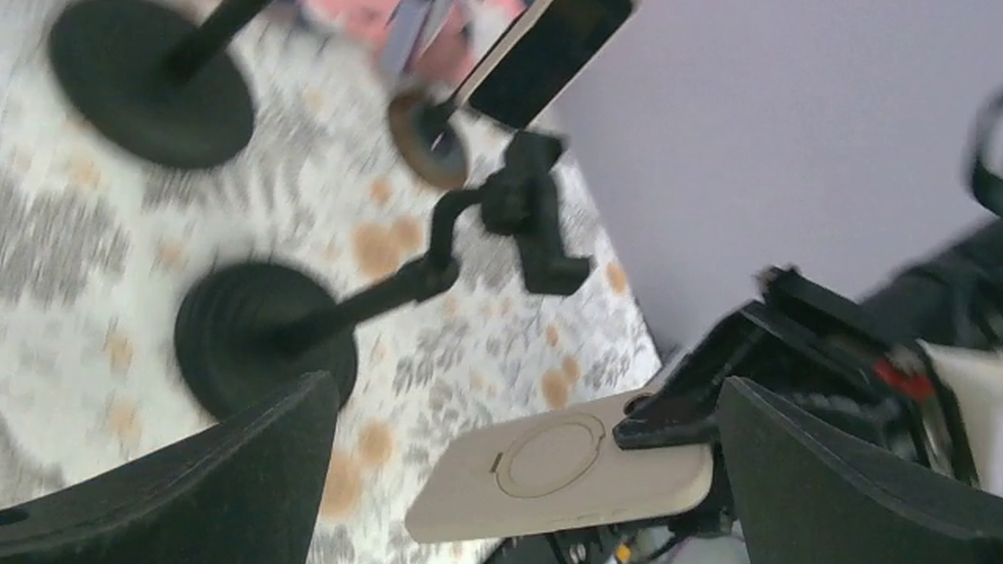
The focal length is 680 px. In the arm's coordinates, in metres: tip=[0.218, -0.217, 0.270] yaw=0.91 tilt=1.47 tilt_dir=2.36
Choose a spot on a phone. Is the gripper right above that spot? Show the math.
Phone: pixel (579, 13)
Spot straight below the gripper: (58, 542)
Offset right in the image ~ 0.157 m
Offset up in the image ~ 0.381 m
Image right, in the arm's axes = (cos(yaw), sin(yaw)) = (cos(0.91), sin(0.91)) = (0.614, 0.790)
Image up, in the arm's axes = (-sin(yaw), cos(yaw)) = (-0.790, 0.614)
Move = offset right * image right + offset up * image up = 0.157 * (0.614, 0.790) + 0.381 * (-0.790, 0.614) = (-0.205, 0.358) m
New position = tip + move = (0.218, -0.217) + (-0.205, 0.358) = (0.013, 0.141) m
Length of the move = sqrt((-0.205)**2 + 0.358**2) = 0.413 m
Lined up (within 0.02 m)? 0.413 >= 0.02, so no
